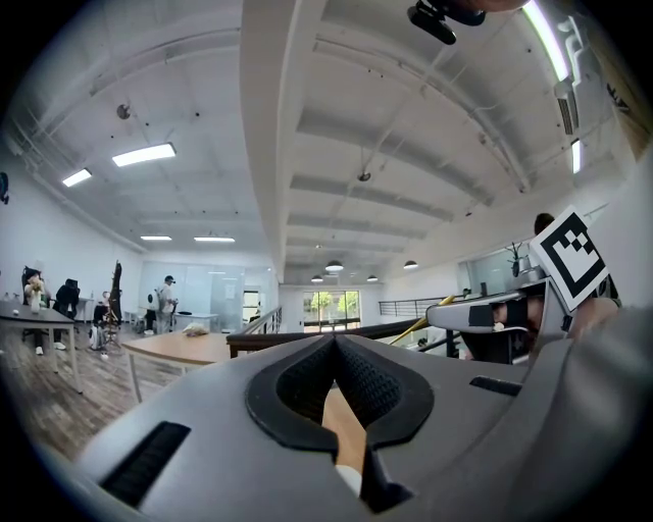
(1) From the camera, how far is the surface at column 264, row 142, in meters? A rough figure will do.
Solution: Around 0.82 meters.
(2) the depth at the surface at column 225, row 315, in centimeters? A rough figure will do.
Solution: Around 404 centimeters.
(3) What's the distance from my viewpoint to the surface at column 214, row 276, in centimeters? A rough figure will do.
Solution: Around 429 centimeters.
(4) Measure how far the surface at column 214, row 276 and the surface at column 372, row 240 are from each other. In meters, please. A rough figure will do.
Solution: Around 5.78 meters.
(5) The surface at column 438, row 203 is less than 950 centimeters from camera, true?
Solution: Yes.
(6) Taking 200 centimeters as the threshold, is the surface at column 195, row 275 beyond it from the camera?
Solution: Yes.
